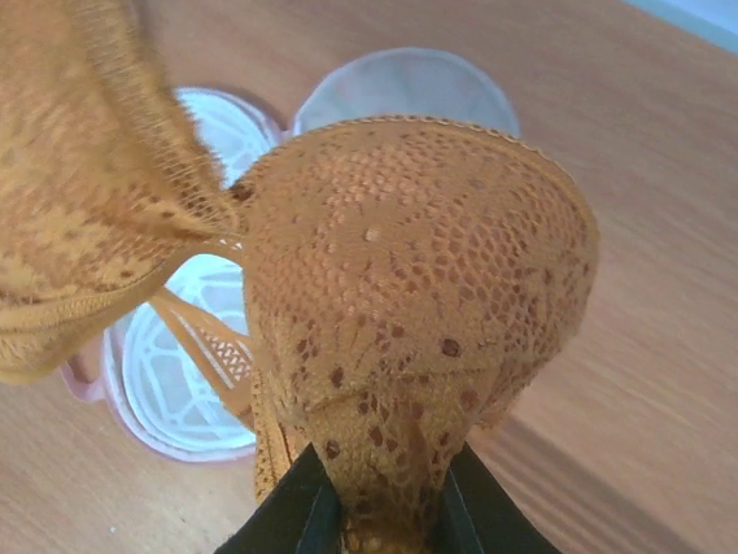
[request] Find the depth of the spot at pixel <75, 190>.
[reply] 11.8cm.
[request] Find the distance between the spot at pixel <660, 344> and the spot at pixel <685, 500>.
[reply] Best guess: 11.1cm.
[request] From the camera, how far is the spot at pixel <685, 500>?
[reply] Maybe 35.8cm.
[request] Range to the spot at pixel <248, 104>?
[reply] Around 46.6cm.
